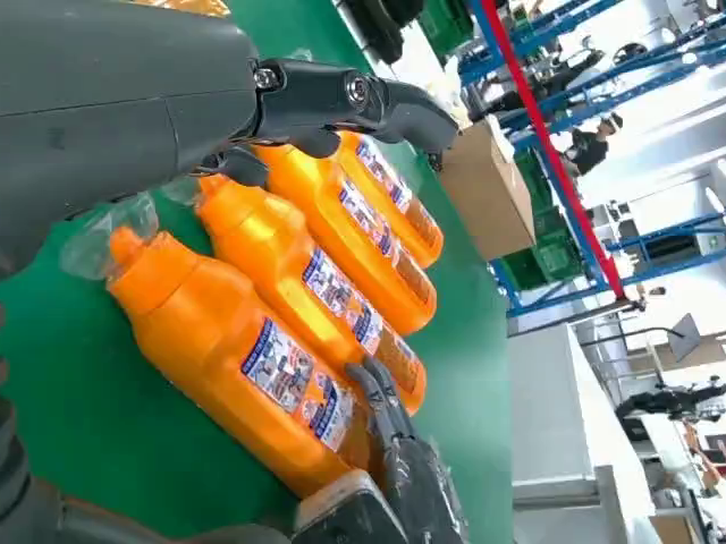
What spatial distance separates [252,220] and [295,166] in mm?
100

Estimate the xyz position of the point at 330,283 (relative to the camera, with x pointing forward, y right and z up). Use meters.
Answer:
(0.385, -0.026, -0.010)

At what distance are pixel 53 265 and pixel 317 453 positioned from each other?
0.651 feet

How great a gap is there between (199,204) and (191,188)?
0.01 m

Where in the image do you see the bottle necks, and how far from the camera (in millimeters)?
(153, 266), 277 millimeters

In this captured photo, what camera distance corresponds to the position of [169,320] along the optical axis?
0.28 meters

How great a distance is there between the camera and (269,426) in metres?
0.30

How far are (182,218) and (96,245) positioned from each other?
0.282 ft

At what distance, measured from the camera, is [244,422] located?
0.30 meters

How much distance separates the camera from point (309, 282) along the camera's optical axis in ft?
1.20

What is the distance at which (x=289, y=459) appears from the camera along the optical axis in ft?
1.03

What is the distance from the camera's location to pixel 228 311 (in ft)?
0.95

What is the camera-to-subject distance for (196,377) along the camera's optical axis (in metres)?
0.28

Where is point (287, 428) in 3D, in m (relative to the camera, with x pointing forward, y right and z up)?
(0.309, -0.049, -0.101)

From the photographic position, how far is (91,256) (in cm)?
27.4
